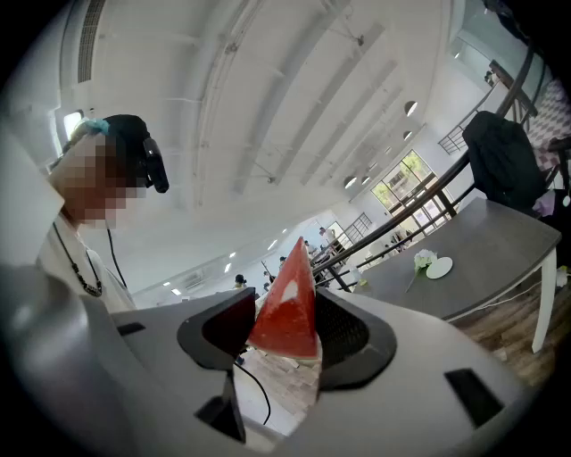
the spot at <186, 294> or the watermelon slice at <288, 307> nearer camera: watermelon slice at <288, 307>
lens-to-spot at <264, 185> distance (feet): 12.9
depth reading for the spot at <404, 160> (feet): 16.2
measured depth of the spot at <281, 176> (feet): 13.1
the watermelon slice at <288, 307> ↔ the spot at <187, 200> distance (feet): 10.2
